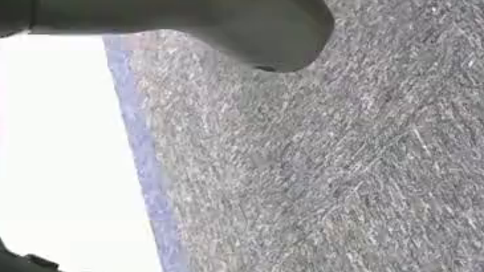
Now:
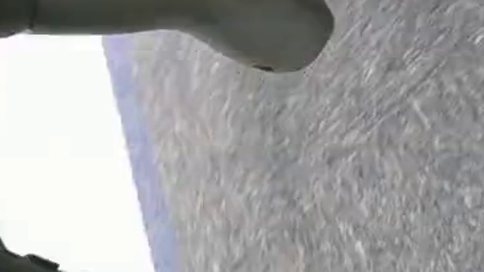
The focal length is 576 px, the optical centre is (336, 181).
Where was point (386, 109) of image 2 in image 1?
[387, 138]
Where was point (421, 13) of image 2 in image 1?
[414, 44]
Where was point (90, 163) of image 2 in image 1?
[111, 212]
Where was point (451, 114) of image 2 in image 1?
[450, 139]
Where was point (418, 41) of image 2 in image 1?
[413, 70]
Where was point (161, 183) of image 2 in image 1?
[178, 227]
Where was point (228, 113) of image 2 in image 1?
[238, 153]
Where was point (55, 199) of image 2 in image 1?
[78, 249]
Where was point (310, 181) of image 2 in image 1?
[319, 214]
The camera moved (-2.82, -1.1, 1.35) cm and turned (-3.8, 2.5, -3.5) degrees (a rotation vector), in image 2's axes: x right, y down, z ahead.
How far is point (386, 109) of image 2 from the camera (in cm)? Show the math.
Same point in image 1: (387, 138)
Lens distortion: small
Corrected for the turn = (387, 138) rotated by (3.8, -2.5, 3.5) degrees = (366, 102)
Shift in x = 366 - 386 = -20 px
Pixels from centre = 366 - 336 = 30 px
Depth = (focal length * move right - pixels from centre * move ahead) / shift = (576 * (-2.82) - 30 * 1.35) / (-20) = (-1624.32 - 40.5) / (-20) = -1664.82 / (-20) = 83.2 cm
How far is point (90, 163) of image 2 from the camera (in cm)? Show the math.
Same point in image 1: (111, 212)
Lens distortion: small
Corrected for the turn = (111, 212) rotated by (3.8, -2.5, 3.5) degrees = (81, 159)
Shift in x = 81 - 90 = -9 px, too small to triangulate
Depth by eye: about 149.9 cm
